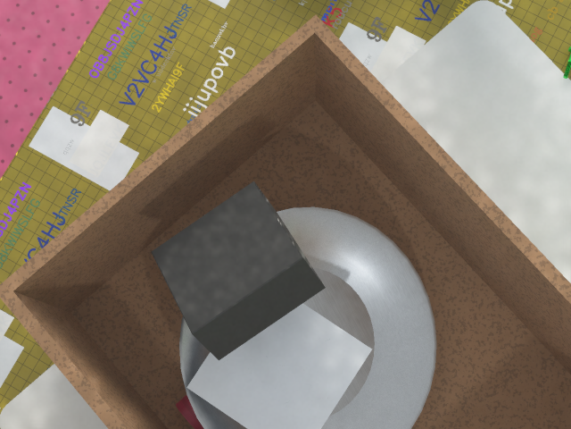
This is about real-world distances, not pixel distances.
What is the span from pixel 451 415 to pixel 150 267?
282mm

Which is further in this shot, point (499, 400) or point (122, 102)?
point (122, 102)

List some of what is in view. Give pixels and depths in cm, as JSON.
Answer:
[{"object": "tile", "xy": [284, 374], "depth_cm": 75.8}]

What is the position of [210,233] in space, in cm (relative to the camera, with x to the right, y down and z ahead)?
(-5.4, 1.4, 73.3)

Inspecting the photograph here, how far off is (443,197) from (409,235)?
0.361ft

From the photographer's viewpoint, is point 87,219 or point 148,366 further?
point 148,366

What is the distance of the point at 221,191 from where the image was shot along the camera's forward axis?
2.921ft

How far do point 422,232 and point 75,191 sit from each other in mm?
304

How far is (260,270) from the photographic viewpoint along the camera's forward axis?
0.697 m

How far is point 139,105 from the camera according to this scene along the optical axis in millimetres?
911

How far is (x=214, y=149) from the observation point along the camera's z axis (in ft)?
2.604

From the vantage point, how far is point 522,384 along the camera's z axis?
33.54 inches

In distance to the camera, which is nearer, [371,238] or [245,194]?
[245,194]

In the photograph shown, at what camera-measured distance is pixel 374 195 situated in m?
0.885

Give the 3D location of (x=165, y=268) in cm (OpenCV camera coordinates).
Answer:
(-8.6, 3.9, 73.2)

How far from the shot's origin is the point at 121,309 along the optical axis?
874 millimetres

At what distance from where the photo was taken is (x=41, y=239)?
2.925 feet

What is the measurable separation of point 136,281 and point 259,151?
154 millimetres
